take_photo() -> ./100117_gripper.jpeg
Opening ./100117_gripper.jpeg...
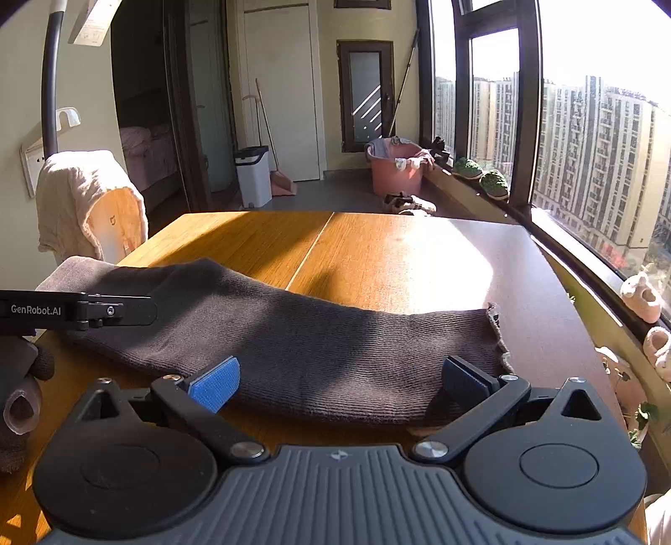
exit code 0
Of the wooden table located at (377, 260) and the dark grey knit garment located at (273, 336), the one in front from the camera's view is the dark grey knit garment.
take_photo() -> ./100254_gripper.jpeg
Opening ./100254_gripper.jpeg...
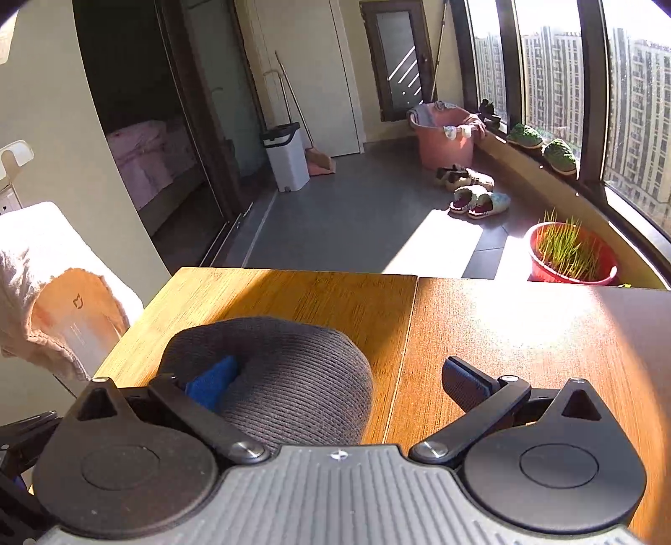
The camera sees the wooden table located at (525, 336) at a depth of 18 cm.
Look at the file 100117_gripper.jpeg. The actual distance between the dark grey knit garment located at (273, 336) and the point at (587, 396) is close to 19 cm.
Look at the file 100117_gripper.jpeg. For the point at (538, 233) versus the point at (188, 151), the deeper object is the point at (188, 151).
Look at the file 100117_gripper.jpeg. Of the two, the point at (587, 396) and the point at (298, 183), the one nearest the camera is the point at (587, 396).
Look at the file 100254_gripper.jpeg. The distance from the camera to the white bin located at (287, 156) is 160 cm.
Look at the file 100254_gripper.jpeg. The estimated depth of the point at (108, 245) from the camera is 55 cm.
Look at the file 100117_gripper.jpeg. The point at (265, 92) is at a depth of 190 cm.
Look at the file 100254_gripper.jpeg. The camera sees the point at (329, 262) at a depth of 120 cm.
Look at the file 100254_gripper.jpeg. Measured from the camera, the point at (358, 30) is 156 cm away.
